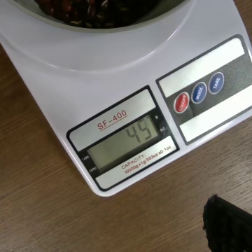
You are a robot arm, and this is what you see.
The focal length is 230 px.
1. Determine whether the gripper is lined up with the scale at (129, 143) to a tolerance of 4 centimeters. (Y/N)
Y
2. The scale at (129, 143) is how far from the camera?
16.8 centimeters
